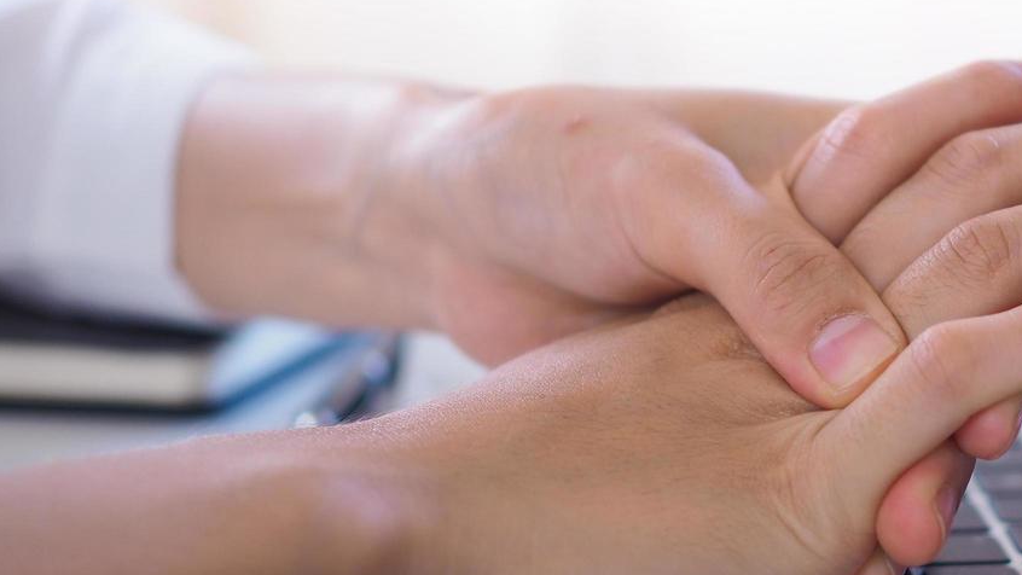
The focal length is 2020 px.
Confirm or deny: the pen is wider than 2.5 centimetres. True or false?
False
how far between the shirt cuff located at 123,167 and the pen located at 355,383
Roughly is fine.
Approximately 10 centimetres
